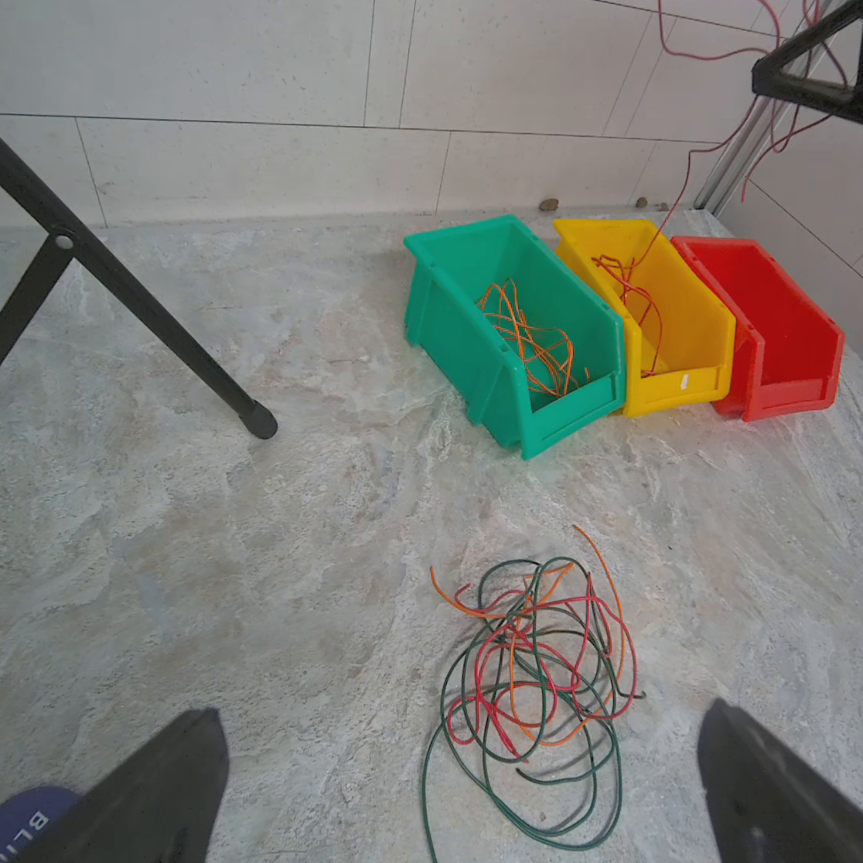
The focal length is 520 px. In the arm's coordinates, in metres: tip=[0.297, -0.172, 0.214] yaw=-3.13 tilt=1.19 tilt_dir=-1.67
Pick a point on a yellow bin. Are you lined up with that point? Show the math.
Yellow bin: at (690, 375)
Where the gripper would land if it went straight down: (360, 834)
Offset right in the picture ≈ 0.238 m
Offset up in the picture ≈ 0.296 m
Picture right, in the arm's axes = (cos(yaw), sin(yaw)) = (cos(-3.13), sin(-3.13)) = (-1.000, -0.012)
Picture up, in the arm's axes = (-sin(yaw), cos(yaw)) = (0.012, -1.000)
Move = offset right × picture right + offset up × picture up = 0.238 × (-1.000, -0.012) + 0.296 × (0.012, -1.000) = (-0.234, -0.299) m
New position = tip + move = (0.297, -0.172) + (-0.234, -0.299) = (0.063, -0.471) m
Length of the move = √((-0.234)² + (-0.299)²) = 0.380 m
Lined up (within 0.02 m)? 0.380 ≥ 0.02, so no
